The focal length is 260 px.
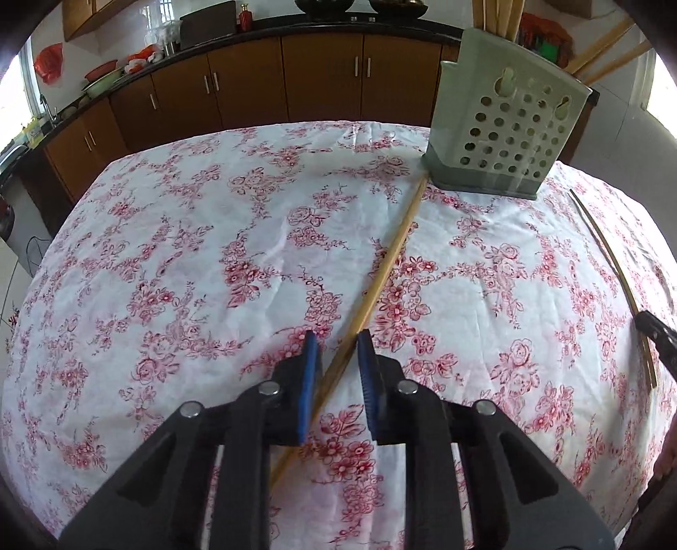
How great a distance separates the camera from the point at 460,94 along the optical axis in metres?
0.14

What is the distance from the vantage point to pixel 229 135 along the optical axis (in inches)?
10.64

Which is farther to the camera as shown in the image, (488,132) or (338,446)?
(488,132)

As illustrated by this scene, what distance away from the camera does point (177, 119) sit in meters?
1.07

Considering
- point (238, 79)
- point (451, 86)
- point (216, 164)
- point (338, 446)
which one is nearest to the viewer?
point (338, 446)

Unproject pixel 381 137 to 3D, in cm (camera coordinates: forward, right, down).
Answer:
(25.4, 4.8, -15.2)

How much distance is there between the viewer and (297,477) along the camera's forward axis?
0.09m

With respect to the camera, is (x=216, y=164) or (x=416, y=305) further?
(x=216, y=164)

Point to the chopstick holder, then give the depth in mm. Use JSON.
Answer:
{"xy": [502, 122], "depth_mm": 143}

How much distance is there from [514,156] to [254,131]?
0.931 feet

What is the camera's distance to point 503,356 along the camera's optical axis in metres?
0.12

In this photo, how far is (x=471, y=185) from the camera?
0.660 ft

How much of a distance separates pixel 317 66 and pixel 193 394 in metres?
1.32

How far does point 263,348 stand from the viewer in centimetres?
12.7

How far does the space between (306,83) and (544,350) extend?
134.4cm

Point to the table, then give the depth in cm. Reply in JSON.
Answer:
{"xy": [177, 236], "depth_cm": 17.2}

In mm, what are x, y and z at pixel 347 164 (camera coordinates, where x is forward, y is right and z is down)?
(220, 9, -101)

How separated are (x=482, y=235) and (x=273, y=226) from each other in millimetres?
154

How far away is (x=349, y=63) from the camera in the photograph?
914mm
